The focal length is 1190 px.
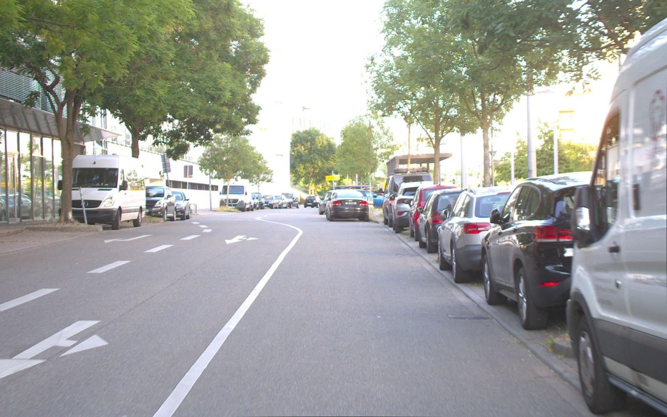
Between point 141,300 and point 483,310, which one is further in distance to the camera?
point 141,300

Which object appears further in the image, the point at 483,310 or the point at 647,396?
the point at 483,310

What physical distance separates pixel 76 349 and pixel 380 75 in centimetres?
2520

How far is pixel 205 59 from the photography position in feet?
123

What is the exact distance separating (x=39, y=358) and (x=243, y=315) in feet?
12.9

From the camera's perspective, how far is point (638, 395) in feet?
23.3

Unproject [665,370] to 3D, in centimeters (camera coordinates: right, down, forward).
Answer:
(173, 86, 618)

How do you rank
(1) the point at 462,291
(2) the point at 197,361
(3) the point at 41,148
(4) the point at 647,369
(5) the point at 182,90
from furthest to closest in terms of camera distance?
(3) the point at 41,148
(5) the point at 182,90
(1) the point at 462,291
(2) the point at 197,361
(4) the point at 647,369

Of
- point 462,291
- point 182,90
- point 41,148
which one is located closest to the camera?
point 462,291

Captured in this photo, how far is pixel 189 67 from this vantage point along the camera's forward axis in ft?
122

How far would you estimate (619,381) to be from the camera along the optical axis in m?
7.56

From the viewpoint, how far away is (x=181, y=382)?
31.4 ft

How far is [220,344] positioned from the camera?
11.7 m

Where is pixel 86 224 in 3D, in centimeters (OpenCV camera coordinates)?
(-746, 61, 3627)

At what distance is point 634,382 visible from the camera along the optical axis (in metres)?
7.11

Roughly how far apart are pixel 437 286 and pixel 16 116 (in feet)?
97.8

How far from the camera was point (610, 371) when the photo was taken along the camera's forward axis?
7.66 m

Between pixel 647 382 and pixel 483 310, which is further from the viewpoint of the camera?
pixel 483 310

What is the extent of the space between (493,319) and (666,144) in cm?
816

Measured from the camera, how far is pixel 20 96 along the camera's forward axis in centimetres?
4472

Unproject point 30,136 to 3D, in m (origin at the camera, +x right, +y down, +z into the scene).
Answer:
(-11.66, -2.62, 46.08)

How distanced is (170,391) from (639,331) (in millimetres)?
3839

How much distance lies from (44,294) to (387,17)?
68.0 feet
